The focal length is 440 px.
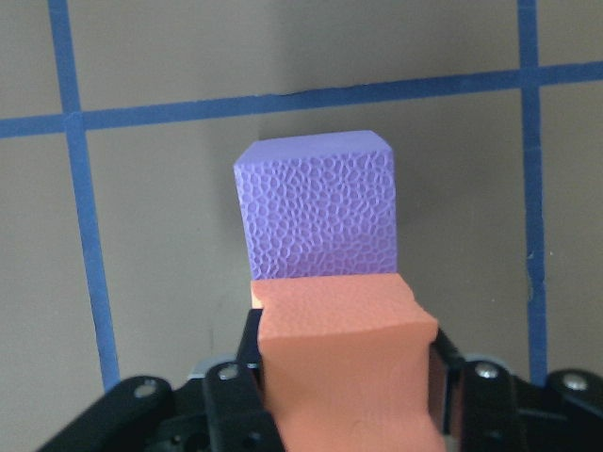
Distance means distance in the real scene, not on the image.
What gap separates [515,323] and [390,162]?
0.465ft

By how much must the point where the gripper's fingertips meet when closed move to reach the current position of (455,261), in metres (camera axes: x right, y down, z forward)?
(0.066, -0.019, 0.075)

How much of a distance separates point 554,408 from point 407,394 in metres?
0.042

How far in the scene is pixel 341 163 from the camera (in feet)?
0.502

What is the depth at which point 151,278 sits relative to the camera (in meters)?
0.235

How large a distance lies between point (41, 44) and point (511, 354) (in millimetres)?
295

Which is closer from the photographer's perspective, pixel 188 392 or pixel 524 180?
pixel 188 392

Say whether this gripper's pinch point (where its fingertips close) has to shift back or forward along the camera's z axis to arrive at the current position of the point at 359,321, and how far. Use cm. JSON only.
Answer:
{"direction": "back", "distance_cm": 2.7}

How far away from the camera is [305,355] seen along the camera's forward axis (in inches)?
4.98

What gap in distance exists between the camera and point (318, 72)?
8.80 inches

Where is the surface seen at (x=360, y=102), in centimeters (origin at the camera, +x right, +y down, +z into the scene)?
(2.6, -6.2, 22.5)

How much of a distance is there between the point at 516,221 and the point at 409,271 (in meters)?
0.062

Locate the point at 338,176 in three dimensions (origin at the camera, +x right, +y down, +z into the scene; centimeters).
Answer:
(1.0, -1.7, 15.4)

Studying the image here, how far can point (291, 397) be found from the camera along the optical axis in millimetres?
127

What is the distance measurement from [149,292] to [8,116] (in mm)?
115

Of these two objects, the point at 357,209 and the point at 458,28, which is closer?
the point at 357,209

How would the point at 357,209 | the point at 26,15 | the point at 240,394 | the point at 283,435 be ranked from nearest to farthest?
the point at 240,394
the point at 283,435
the point at 357,209
the point at 26,15

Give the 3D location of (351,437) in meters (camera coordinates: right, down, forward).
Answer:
(0.013, 0.063, 0.130)

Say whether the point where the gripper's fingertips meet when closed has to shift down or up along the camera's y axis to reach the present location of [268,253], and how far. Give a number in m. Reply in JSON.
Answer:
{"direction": "up", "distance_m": 0.028}

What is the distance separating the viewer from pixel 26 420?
24.5 centimetres

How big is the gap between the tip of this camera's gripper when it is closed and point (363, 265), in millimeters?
25

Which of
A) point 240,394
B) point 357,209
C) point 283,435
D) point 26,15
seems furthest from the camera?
point 26,15

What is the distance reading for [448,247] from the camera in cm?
23.4

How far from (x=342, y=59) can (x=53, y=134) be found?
0.153 metres

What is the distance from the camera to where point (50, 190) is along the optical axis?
0.230 metres

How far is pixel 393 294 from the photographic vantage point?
14.9 cm

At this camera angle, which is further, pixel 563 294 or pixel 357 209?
pixel 563 294
